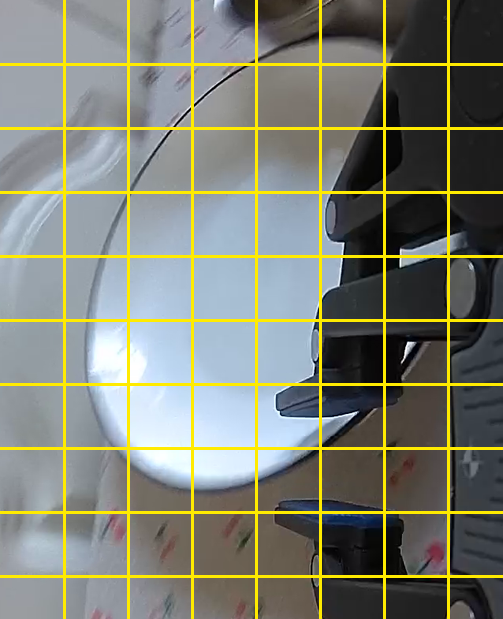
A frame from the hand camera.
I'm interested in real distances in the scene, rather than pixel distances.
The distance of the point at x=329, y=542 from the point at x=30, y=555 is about 18.5 cm.
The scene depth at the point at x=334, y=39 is 17.6 cm.
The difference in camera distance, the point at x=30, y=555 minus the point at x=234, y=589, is 5.6 cm.
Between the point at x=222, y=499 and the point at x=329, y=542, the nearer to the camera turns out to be the point at x=329, y=542.
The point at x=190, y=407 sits 17.7 cm from the camera.
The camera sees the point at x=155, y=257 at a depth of 21.1 cm.
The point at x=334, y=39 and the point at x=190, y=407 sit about 12.8 cm from each other.
